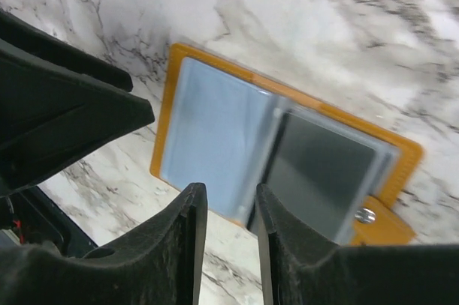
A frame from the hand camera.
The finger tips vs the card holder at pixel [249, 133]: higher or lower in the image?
lower
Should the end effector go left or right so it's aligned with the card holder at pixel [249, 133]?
right
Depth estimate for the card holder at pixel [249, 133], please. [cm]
about 19.8 cm
